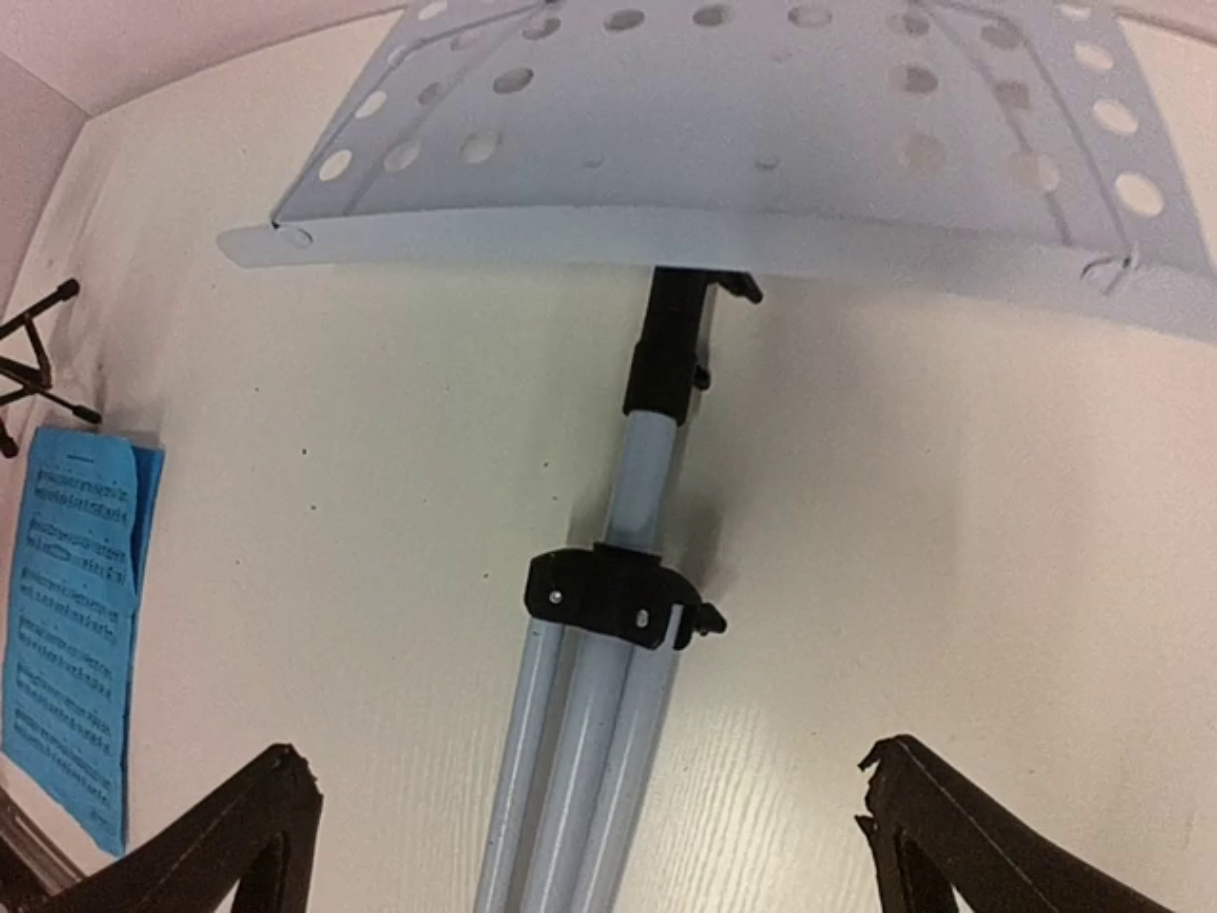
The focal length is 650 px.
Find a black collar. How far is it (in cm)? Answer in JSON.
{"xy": [618, 594], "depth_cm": 21.5}
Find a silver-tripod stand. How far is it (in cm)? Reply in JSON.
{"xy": [637, 457], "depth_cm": 23.5}
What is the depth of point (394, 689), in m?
0.289
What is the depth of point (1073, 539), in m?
0.222
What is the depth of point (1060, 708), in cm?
20.9
